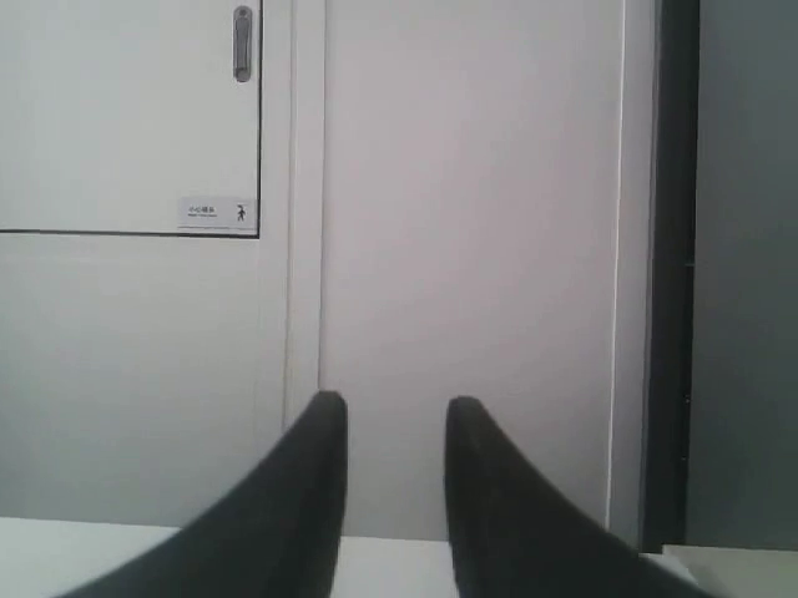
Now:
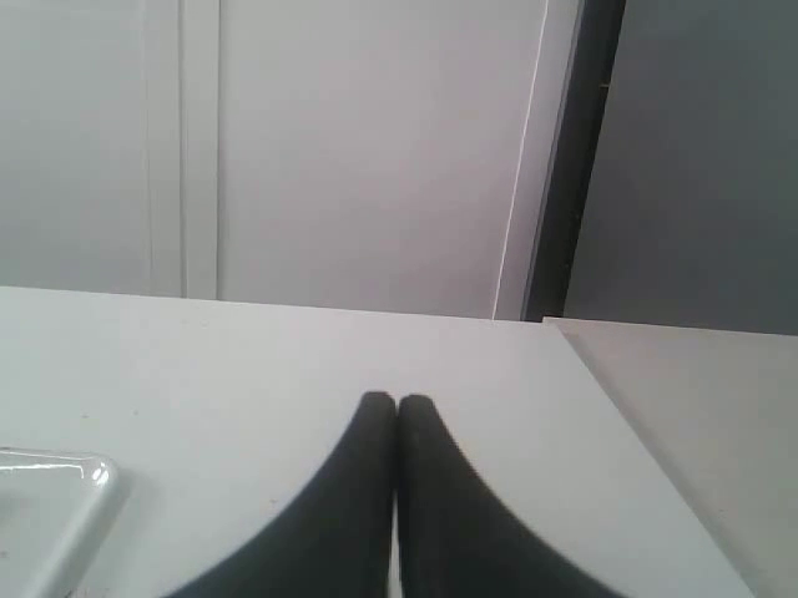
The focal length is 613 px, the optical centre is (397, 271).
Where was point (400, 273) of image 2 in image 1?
hidden
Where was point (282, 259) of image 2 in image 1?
[387, 477]
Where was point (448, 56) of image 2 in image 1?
[535, 272]
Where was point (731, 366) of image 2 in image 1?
out of view
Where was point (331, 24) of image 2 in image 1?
[425, 254]
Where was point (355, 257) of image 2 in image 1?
hidden
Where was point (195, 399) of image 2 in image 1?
out of view
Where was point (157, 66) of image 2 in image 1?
[275, 303]
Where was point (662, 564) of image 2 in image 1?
out of view
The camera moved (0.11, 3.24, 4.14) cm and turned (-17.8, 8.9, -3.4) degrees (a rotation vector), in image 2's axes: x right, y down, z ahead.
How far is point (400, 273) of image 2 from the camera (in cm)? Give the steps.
In image 1: hidden, so can't triangulate
Depth by eye ≈ 119.7 cm
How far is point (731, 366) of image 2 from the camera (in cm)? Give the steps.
In image 1: out of view, so can't triangulate
Depth by eye ≈ 71.6 cm
